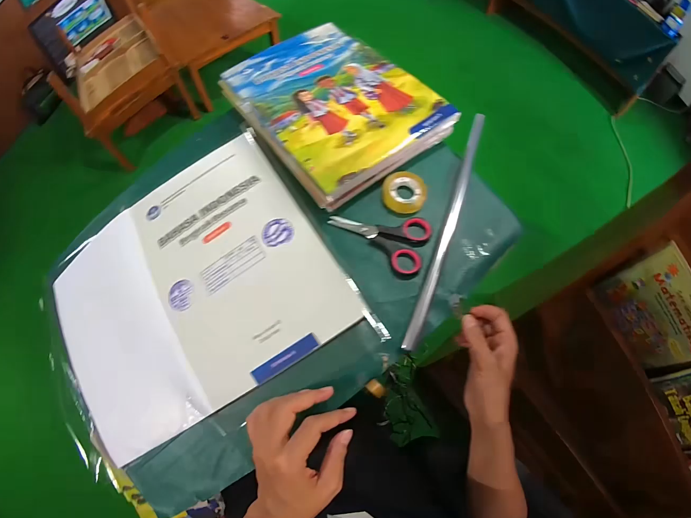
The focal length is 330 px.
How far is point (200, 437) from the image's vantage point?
0.975 feet

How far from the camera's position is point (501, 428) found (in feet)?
0.938

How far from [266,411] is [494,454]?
9.81 inches

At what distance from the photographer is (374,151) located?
357 millimetres

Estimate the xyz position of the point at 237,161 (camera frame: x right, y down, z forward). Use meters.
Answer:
(-0.140, -0.127, 0.396)

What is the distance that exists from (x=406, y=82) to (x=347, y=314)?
1.023 feet

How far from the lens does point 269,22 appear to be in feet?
3.609

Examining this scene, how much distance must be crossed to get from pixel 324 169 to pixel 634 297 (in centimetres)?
50.4

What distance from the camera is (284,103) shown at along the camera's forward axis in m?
0.392

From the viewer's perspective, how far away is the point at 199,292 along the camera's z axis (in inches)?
13.41

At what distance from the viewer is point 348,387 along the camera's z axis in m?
0.314

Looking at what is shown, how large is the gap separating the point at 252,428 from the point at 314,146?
305 mm

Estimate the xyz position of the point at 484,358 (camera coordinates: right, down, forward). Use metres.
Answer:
(0.143, 0.102, 0.303)

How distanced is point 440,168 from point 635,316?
16.23 inches

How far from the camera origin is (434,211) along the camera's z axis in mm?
368

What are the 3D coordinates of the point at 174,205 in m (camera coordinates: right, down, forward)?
(-0.220, -0.070, 0.377)

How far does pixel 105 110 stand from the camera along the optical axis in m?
0.914
